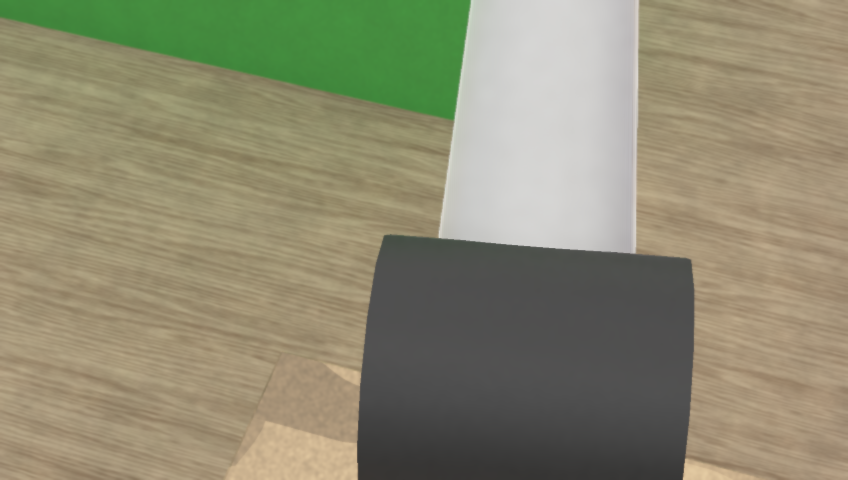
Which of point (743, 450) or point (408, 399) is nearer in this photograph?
point (408, 399)

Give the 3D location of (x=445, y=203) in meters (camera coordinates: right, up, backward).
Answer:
(0.007, 0.013, -0.538)

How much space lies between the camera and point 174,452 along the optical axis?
173.9 cm

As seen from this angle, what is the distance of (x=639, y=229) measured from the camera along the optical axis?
6.319ft

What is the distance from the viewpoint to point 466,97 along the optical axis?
0.563 meters

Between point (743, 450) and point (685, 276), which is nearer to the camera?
point (685, 276)

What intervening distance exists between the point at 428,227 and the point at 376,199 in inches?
3.16

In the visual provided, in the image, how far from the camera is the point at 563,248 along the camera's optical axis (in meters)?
0.486

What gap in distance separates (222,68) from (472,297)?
5.555 feet

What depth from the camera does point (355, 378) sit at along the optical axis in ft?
3.391

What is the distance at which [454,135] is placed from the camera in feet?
1.853

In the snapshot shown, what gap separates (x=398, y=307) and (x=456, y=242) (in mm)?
36

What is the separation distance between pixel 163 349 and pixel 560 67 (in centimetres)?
133.8

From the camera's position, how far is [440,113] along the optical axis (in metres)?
2.034

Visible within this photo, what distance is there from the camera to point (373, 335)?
1.485 feet

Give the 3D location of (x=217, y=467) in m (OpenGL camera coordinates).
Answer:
(-0.230, -0.254, -1.726)

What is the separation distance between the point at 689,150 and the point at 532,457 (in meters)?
1.596

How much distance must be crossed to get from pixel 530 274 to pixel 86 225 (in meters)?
1.547

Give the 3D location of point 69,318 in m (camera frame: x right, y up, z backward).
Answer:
(-0.425, -0.094, -1.854)

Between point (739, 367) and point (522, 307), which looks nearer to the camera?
point (522, 307)

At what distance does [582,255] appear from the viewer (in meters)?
0.476
